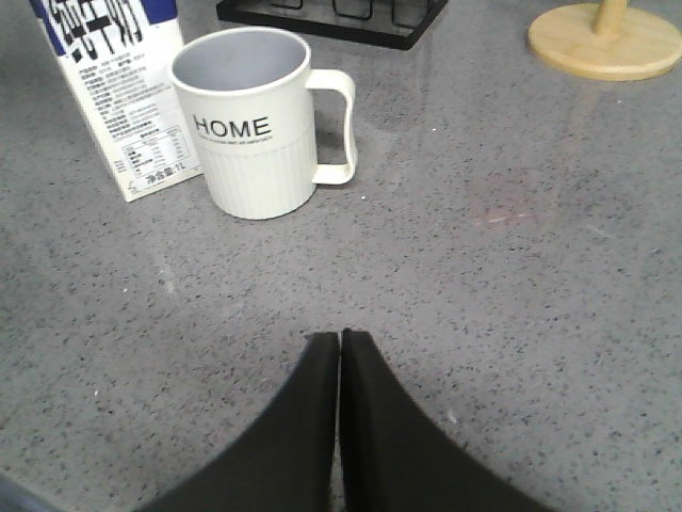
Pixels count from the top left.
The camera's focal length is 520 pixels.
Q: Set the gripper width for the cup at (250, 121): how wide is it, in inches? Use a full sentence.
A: Width-wise, the cup at (250, 121) comes in at 4.0 inches.
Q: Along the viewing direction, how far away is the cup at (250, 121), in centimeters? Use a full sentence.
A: The estimated depth of the cup at (250, 121) from the camera is 29.6 centimeters.
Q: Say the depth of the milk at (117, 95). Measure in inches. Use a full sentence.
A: The distance between the lens and the milk at (117, 95) is 13.0 inches.
